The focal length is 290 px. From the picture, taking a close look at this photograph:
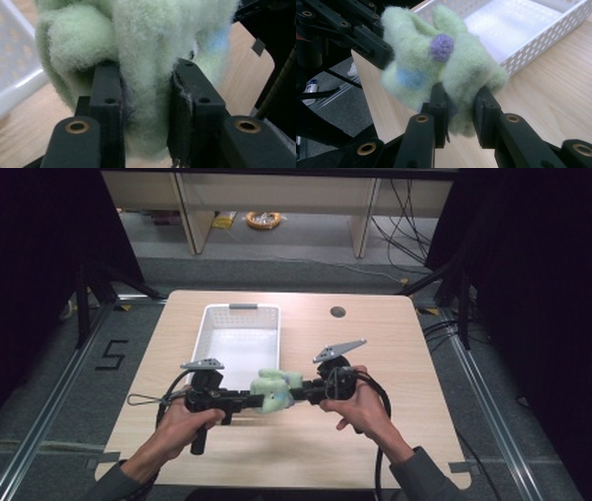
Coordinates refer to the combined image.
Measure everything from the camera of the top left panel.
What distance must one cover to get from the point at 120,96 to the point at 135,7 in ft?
0.08

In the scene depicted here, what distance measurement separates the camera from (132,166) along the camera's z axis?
269 mm

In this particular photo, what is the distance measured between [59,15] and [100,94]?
3.8 cm

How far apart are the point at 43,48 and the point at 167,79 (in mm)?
48

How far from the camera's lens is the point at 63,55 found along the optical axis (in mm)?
91

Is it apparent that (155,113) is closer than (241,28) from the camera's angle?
Yes

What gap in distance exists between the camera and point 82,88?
9.9 cm

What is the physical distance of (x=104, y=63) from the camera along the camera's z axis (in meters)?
0.09

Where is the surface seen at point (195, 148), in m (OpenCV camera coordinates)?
(0.012, 0.016, 0.078)

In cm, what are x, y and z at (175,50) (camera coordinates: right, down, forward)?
(0.8, -1.1, 9.2)

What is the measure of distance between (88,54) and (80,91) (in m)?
0.01

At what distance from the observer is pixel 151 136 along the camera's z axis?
96mm

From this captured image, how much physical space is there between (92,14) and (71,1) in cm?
1.3

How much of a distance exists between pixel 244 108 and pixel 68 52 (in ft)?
1.16

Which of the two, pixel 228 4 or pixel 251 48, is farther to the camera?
pixel 251 48

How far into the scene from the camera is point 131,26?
8.2cm

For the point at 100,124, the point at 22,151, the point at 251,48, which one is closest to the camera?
the point at 100,124

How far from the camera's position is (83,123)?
0.07 meters

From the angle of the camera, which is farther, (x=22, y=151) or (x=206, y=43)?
(x=22, y=151)

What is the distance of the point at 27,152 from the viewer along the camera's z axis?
220mm

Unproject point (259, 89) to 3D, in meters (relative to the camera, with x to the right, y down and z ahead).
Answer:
(0.165, 0.008, 0.450)

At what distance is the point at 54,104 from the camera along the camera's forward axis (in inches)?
9.91

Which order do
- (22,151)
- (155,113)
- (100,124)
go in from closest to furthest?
(100,124) < (155,113) < (22,151)
